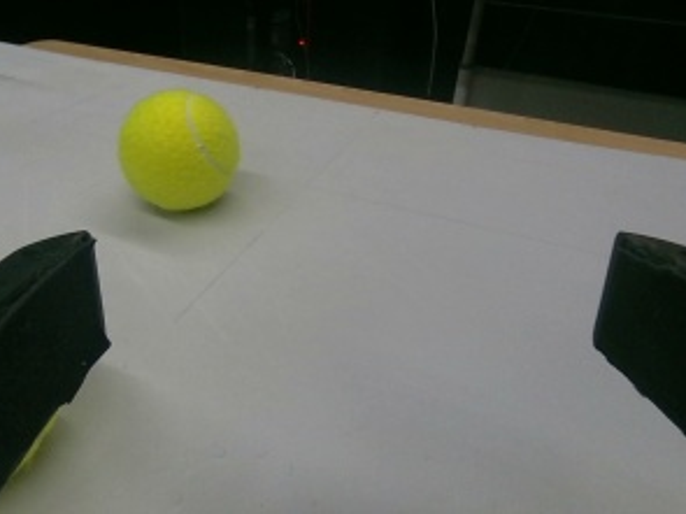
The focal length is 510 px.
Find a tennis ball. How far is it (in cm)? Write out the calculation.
Location: (177, 136)
Edge pixels: (179, 89), (179, 210)
Size in pixels = 210 - 89 = 121 px
True size ≈ 6.3 cm
Depth = focal length · true size / size in pixels = 510 · 6.3 / 121 = 26.6 cm
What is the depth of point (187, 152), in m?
0.251
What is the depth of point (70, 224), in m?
0.276
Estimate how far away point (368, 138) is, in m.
0.377
